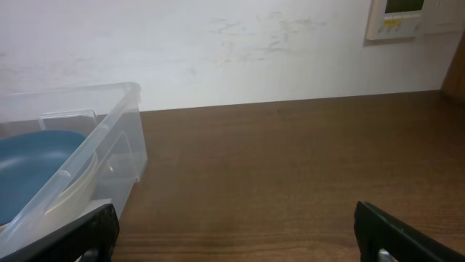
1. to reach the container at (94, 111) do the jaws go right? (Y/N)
N
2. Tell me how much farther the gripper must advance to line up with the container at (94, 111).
About 30.1 centimeters along the axis.
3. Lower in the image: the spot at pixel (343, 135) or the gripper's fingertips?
In the image, the gripper's fingertips appear lower than the spot at pixel (343, 135).
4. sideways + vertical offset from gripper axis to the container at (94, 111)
It's 23.2 centimeters to the left and 6.5 centimeters down in the gripper's frame.
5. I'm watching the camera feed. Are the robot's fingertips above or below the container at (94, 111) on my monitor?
In the camera image, the robot's fingertips are below the container at (94, 111).
